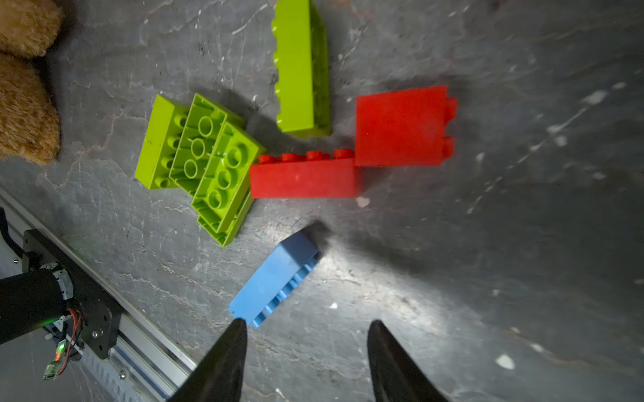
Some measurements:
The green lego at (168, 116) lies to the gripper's left.
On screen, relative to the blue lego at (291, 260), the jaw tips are lower.
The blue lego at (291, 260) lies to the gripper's left.
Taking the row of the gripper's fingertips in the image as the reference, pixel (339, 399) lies below it.
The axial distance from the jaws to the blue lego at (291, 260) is 4.0 cm.
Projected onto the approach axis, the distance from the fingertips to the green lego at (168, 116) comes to 10.2 cm.
